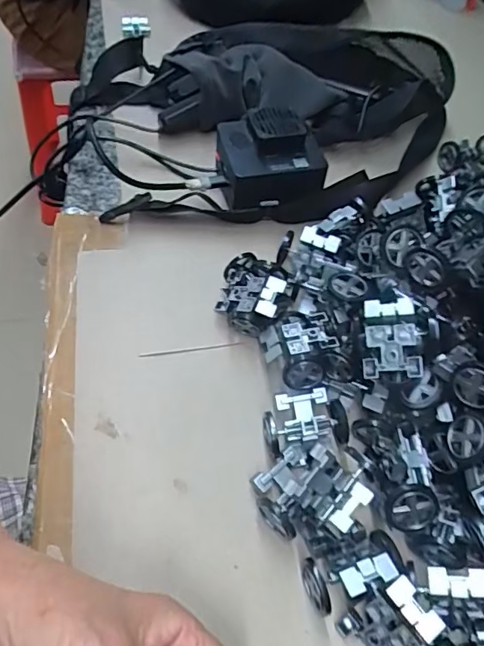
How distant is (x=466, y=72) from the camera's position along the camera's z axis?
59.3 cm

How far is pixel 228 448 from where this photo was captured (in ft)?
1.022

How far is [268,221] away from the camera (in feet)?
1.360

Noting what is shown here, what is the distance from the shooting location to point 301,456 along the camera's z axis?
306 millimetres

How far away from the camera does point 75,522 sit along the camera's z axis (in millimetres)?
281

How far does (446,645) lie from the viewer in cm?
25.2

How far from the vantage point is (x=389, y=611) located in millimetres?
251

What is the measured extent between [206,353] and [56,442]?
11.0 cm

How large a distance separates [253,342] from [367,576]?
16.0 cm

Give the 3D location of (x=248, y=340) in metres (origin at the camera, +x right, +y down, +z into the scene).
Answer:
(0.005, 0.012, 0.350)

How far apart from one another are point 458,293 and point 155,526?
0.236 m

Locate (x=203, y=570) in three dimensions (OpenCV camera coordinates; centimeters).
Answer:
(-2.1, 13.4, 27.3)

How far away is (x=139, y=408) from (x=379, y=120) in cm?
33.6

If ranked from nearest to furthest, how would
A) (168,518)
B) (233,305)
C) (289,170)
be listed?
(168,518)
(233,305)
(289,170)

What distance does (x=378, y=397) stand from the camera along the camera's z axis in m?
0.302

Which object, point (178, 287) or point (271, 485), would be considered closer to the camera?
point (271, 485)

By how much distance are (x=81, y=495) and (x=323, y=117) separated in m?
0.371

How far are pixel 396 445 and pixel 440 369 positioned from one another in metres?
0.049

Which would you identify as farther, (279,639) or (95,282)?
(95,282)

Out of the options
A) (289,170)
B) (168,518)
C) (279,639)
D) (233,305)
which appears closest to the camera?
(279,639)

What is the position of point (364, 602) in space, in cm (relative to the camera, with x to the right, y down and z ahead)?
(6.3, 14.3, 25.7)

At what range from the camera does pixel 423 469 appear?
27.9cm
